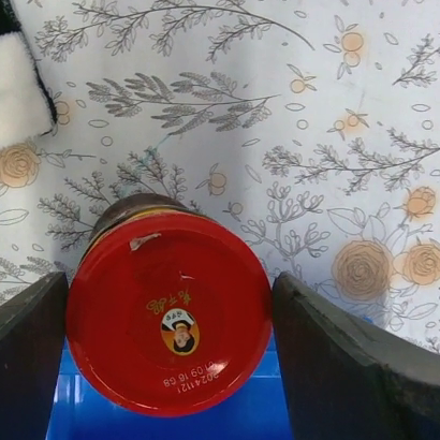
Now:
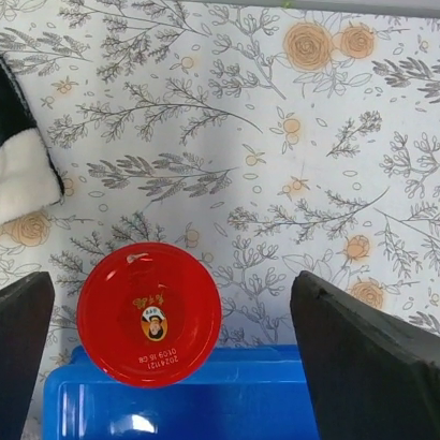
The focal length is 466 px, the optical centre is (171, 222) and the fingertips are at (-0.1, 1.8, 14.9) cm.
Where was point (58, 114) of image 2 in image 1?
[49, 14]
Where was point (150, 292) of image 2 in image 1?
[170, 289]
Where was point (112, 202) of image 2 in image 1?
[118, 134]
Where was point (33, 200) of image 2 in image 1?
[17, 129]
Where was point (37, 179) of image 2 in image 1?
[21, 102]
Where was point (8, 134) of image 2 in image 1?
out of view
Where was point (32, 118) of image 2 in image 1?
[15, 19]
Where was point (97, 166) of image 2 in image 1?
[99, 87]
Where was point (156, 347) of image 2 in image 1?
[185, 362]
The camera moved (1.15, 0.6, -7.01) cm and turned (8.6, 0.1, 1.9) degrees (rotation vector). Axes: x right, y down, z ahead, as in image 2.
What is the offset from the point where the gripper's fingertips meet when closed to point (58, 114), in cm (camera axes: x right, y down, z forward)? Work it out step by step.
Same point in image 1: (49, 14)
Lens distortion: small
Corrected for the turn = (49, 14) rotated by (-8.6, -0.1, -1.9) degrees = (49, 97)
Shift in y = 97 - 114 = -17 px
Pixels from centre = 97 - 222 = -125 px
Depth = (focal length * move down - pixels from centre * move ahead) / shift = (466 * 0.6 - (-125) * (-7.01)) / (-17) = (279.6 - 876.25) / (-17) = -596.65 / (-17) = 35.1 cm
Right of the camera = (x - centre x) * depth / focal length = (58 - 171) * 35.1 / 466 = -8.5 cm
Down from the camera = (y - centre y) * depth / focal length = (114 - 222) * 35.1 / 466 = -8.1 cm
Offset = (right, down, depth) - fingertips = (-8.5, -8.1, 35.1) - (-0.1, 1.8, 14.9) = (-8.4, -9.9, 20.2) cm
Between the fingers? no
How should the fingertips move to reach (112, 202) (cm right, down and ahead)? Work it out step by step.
Same point in image 1: (118, 134)
Lens distortion: small
Corrected for the turn = (118, 134) rotated by (-8.6, -0.1, -1.9) degrees = (116, 207)
Shift in y = 207 - 202 = 5 px, too small to triangulate
Depth by eye ≈ 34.5 cm
Right of the camera = (x - centre x) * depth / focal length = (112 - 171) * 34.5 / 466 = -4.4 cm
Down from the camera = (y - centre y) * depth / focal length = (202 - 222) * 34.5 / 466 = -1.5 cm
Offset = (right, down, depth) - fingertips = (-4.4, -1.5, 34.5) - (-0.1, 1.8, 14.9) = (-4.3, -3.3, 19.6) cm
Between the fingers? no
